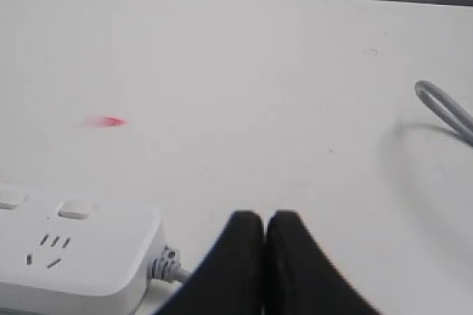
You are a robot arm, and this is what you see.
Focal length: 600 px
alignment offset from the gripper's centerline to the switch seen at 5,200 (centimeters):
15 left, then 9 down
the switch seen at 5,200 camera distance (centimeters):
35
